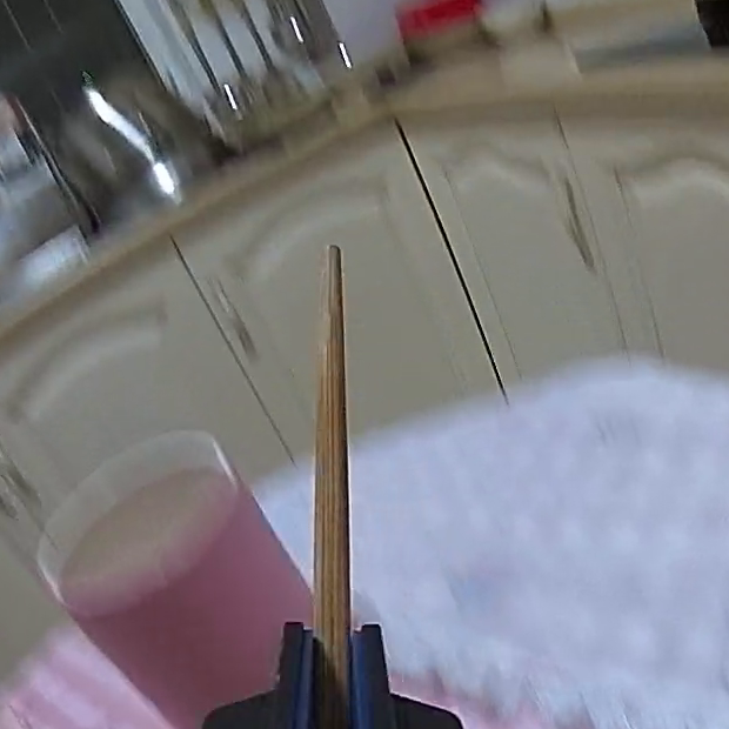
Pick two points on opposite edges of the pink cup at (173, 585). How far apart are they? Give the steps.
Real span: about 7.3 cm
Edges: (96, 645), (263, 517)
Apparent span = sqrt((263 - 96)^2 + (645 - 517)^2) = 210 px
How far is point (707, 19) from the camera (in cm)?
68.0
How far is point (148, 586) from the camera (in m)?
0.218
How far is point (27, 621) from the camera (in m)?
1.181
